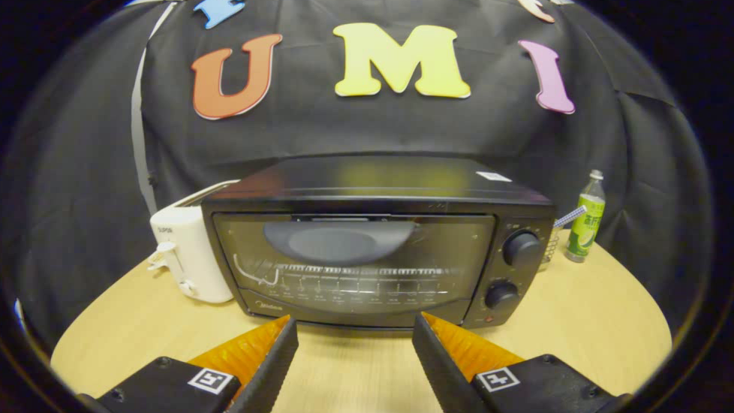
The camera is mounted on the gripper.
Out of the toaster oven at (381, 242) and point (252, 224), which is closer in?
The toaster oven at (381, 242)
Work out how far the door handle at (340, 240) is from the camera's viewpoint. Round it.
Roughly 17 cm
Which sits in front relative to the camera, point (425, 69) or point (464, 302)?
Point (464, 302)
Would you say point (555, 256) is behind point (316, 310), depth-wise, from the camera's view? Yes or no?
Yes
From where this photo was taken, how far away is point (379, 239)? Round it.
Roughly 17 cm
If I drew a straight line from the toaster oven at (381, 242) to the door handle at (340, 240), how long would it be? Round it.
Roughly 3 cm
